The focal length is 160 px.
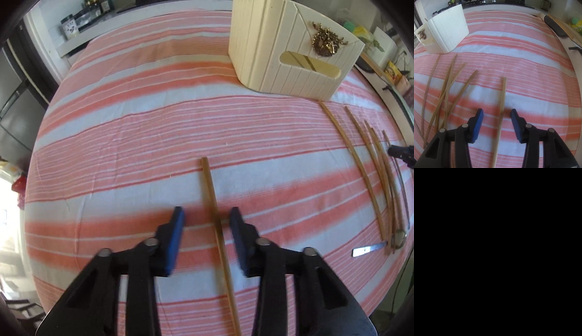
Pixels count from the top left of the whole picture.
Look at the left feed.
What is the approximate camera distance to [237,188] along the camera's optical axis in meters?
0.13

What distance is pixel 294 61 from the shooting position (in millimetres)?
123

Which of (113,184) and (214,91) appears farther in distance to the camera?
(214,91)

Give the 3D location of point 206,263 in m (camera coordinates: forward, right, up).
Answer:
(0.108, 0.001, -0.070)

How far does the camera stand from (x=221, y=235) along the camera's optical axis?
0.12 m

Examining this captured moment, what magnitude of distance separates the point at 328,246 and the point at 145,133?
0.702 ft

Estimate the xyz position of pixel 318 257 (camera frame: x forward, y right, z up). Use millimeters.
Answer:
(58, 58, -45)

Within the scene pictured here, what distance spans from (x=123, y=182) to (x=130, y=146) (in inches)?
1.47

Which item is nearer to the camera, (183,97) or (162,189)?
(162,189)

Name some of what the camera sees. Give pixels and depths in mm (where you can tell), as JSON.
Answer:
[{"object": "spoon", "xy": [399, 236]}, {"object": "lone chopstick", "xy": [215, 219], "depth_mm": 121}, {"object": "utensil box", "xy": [292, 53], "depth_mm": 114}, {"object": "striped tablecloth", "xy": [129, 135], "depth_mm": 147}]

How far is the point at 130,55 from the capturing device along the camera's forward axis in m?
0.21

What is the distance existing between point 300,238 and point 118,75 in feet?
1.02

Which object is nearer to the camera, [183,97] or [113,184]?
[113,184]

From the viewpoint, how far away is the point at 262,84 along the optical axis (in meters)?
0.16

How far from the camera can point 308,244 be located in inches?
4.35

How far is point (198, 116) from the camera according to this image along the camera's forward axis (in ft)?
0.51

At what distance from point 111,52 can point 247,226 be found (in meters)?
0.39

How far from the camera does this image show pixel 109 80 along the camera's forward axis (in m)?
0.18
